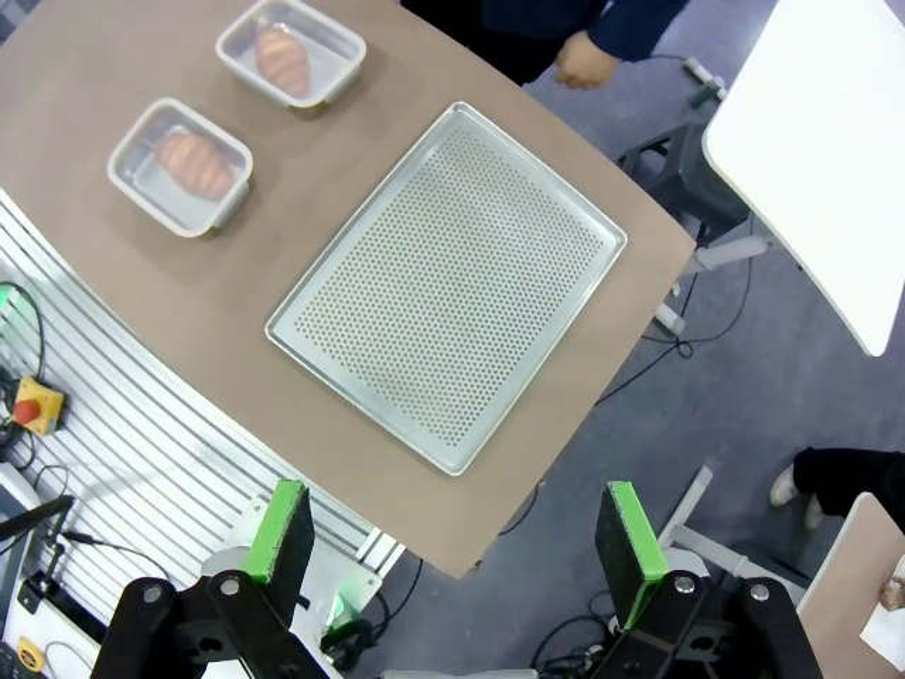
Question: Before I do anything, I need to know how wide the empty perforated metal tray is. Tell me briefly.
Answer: 16.0 inches, roughly.

